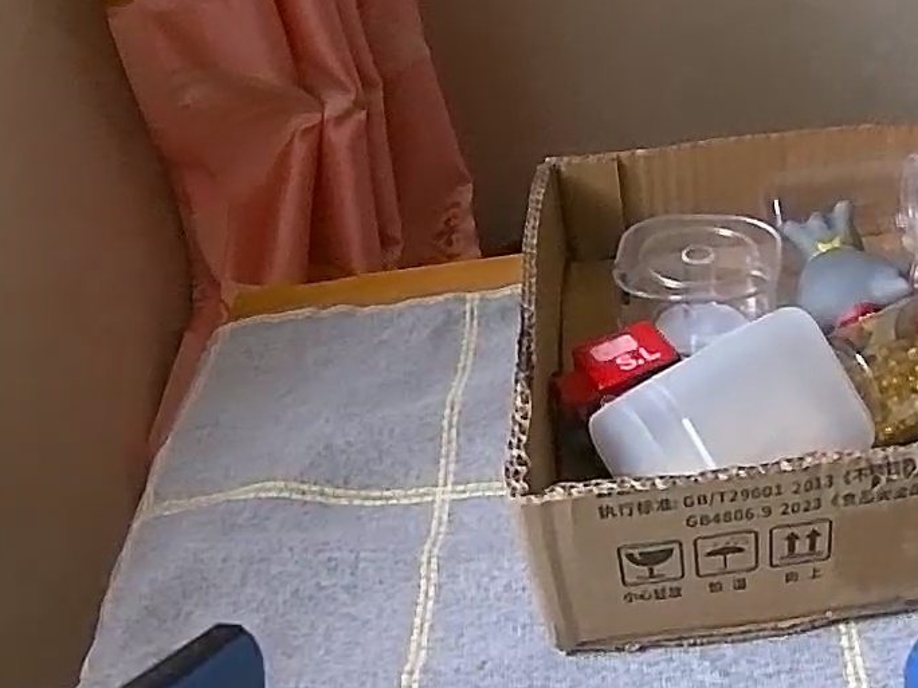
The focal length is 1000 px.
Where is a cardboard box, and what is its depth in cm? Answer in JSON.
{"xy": [823, 537], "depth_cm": 31.1}
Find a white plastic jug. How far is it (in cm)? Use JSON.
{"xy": [764, 390], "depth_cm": 33.8}
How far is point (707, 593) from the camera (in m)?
0.326
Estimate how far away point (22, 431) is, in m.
0.615
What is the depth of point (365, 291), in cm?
55.5
